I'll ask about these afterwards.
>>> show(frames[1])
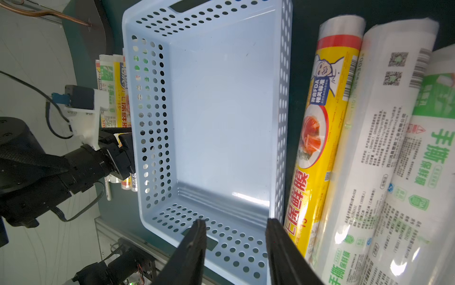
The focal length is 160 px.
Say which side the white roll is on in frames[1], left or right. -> right
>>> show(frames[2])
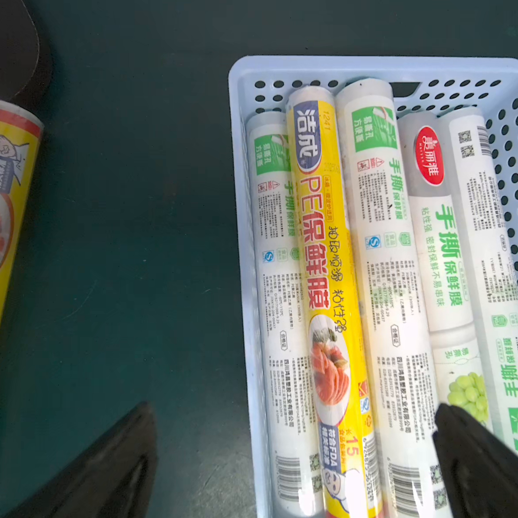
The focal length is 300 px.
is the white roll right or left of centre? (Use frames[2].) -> right
